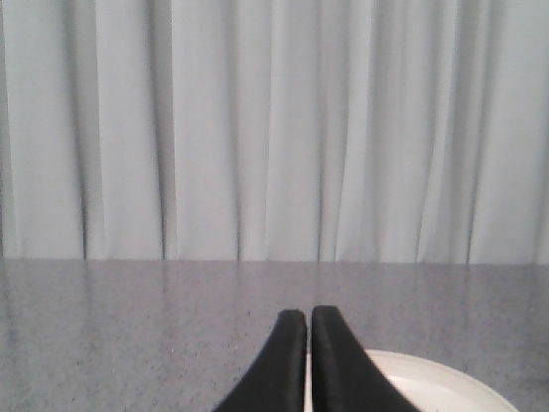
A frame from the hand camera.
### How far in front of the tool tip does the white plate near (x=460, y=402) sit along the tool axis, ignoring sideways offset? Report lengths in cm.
18.4

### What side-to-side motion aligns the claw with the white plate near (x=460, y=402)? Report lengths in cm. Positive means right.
+11.4

